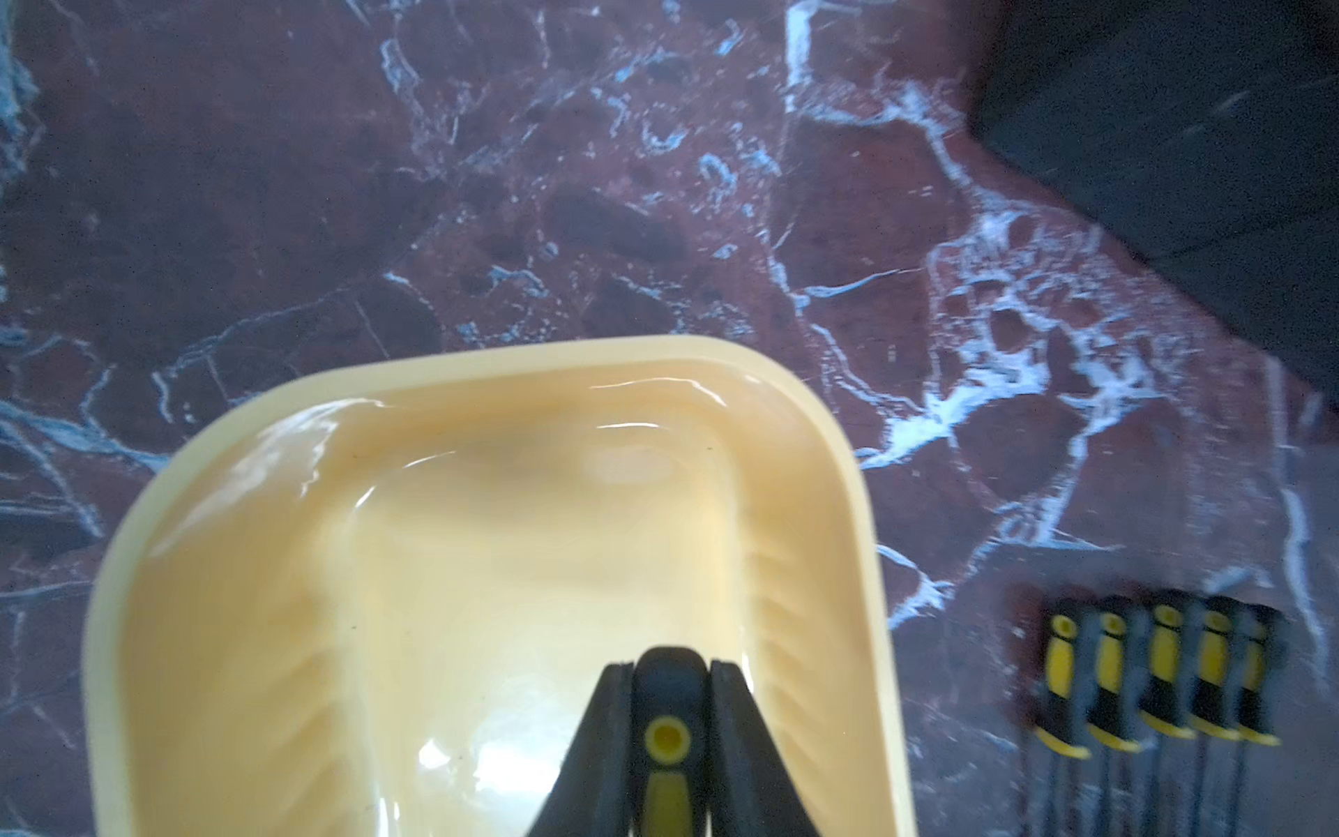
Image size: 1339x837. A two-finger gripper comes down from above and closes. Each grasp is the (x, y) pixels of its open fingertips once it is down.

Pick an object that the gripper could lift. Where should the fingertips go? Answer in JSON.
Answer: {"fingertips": [[1054, 573], [1058, 763]]}

